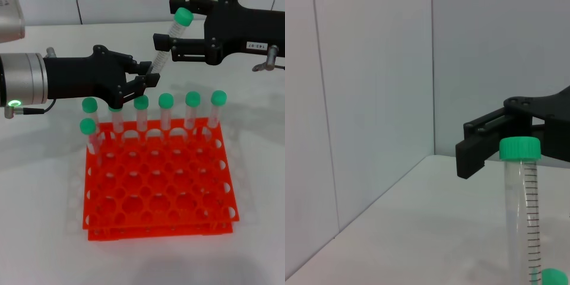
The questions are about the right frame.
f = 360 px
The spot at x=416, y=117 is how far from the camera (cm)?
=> approximately 76.4 cm
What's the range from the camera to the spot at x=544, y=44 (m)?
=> approximately 0.726 m
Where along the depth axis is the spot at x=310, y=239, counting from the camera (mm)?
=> approximately 488 mm
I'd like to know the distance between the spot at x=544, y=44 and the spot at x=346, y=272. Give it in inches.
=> approximately 22.1 in
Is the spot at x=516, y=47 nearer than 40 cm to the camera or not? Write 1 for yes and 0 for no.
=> 0
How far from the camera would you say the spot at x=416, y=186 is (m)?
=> approximately 0.699 m
